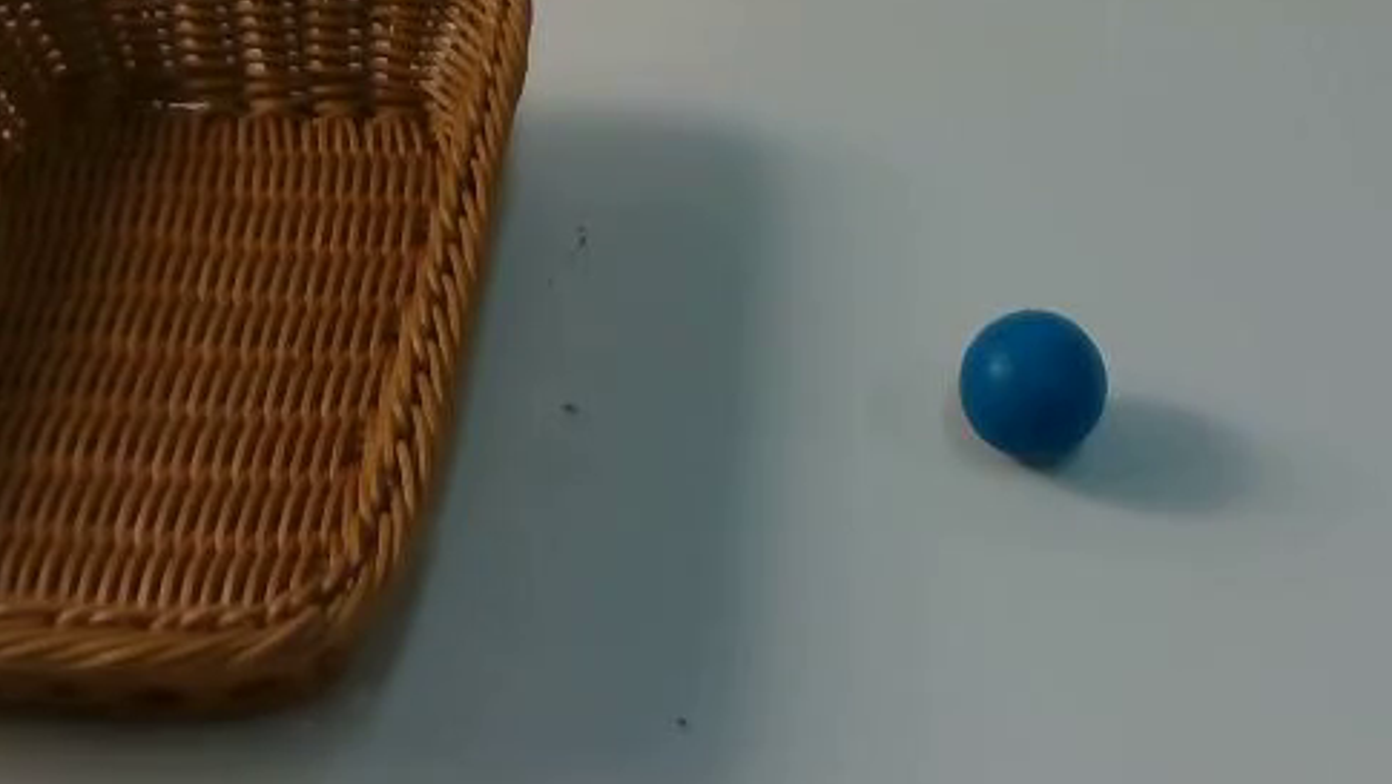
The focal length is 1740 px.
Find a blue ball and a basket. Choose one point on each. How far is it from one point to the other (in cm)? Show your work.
Blue ball: pixel (1034, 371), depth ~ 49.0 cm
Basket: pixel (190, 147), depth ~ 56.6 cm
Difference across the image ~ 27.3 cm
Depth difference = 56.6 - 49.0 = 7.6 cm
Straight-line distance = sqrt(difference across the image**2 + depth difference**2) = sqrt(27.3**2 + 7.6**2) = 28.3 cm
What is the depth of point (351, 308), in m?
0.525
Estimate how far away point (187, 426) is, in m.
0.495
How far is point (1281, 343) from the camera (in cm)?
54.3
